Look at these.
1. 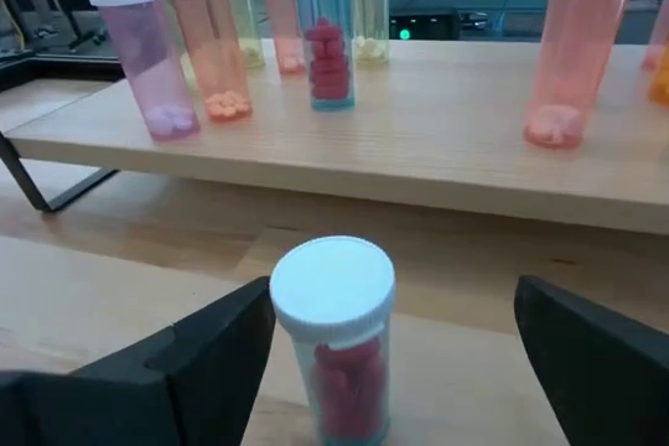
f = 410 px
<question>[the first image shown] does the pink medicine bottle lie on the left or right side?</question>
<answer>right</answer>
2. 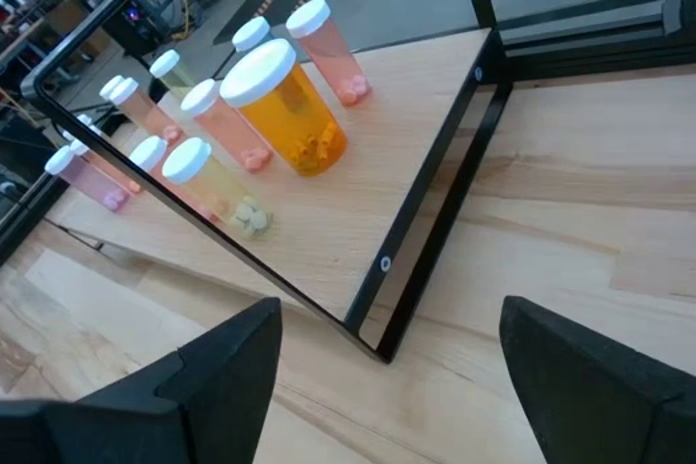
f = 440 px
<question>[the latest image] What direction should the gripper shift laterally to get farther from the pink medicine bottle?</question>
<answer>right</answer>
